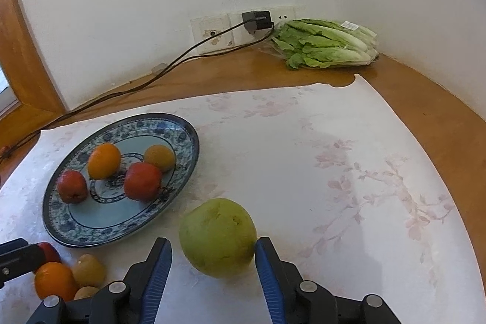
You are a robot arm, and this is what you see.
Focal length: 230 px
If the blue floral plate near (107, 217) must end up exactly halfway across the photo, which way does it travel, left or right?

right

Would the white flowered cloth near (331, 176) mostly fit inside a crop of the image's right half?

yes

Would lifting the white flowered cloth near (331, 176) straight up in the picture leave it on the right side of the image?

yes

